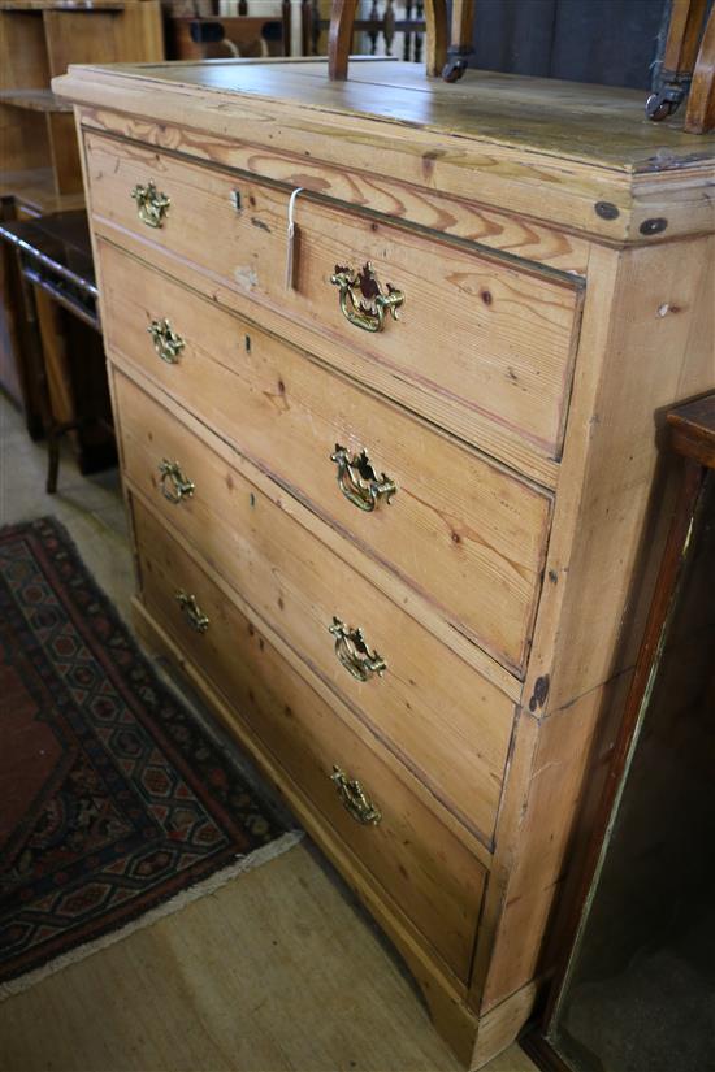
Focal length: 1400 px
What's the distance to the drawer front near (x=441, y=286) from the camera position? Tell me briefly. Looks like 1.55 m.
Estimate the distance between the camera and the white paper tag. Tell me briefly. It's 1.76 m away.
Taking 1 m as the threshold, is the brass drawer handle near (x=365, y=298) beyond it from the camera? yes
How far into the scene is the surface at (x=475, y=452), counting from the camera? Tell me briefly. 1.58 m.
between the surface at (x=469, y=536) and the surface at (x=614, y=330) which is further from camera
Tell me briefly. I think the surface at (x=469, y=536).
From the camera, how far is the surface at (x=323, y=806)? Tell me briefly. The depth is 2.26 m.
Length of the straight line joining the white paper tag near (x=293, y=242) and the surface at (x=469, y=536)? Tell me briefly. My estimate is 0.45 m.
